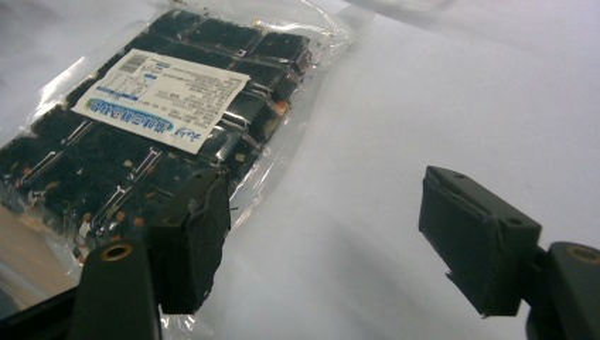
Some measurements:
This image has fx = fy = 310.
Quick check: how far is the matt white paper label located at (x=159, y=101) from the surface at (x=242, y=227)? 91 mm
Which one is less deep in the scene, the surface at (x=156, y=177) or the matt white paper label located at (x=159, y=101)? The surface at (x=156, y=177)
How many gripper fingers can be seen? Two fingers
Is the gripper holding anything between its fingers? No, there is nothing held between its fingers.
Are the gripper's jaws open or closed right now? The gripper is open, with a wide gap between its jaws.
